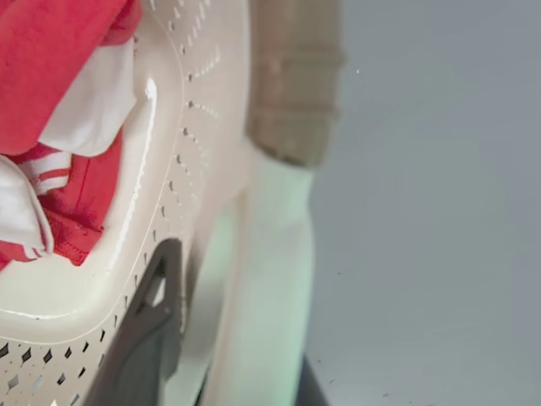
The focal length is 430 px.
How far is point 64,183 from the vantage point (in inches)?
6.96

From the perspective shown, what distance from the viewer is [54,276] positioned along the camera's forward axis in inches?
7.85

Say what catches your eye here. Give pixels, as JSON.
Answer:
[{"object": "white handle", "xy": [270, 265]}]

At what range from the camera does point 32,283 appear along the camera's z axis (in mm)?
198

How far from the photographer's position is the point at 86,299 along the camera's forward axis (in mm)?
209

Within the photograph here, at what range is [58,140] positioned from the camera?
156 mm

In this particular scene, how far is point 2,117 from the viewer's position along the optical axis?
0.13 meters

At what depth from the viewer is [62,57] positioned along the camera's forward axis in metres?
0.13
